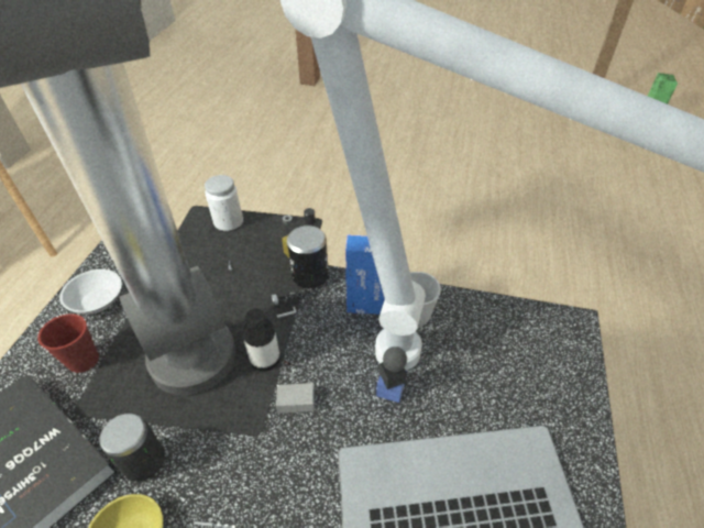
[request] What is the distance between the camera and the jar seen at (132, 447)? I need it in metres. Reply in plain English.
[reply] The jar seen at (132, 447) has a depth from the camera of 0.699 metres.
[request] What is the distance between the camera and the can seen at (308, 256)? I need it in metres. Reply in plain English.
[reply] The can seen at (308, 256) has a depth from the camera of 0.942 metres.
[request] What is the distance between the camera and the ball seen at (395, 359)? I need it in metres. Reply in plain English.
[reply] The ball seen at (395, 359) has a depth from the camera of 0.773 metres.
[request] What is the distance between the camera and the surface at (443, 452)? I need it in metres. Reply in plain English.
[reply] The surface at (443, 452) has a depth from the camera of 0.769 metres.
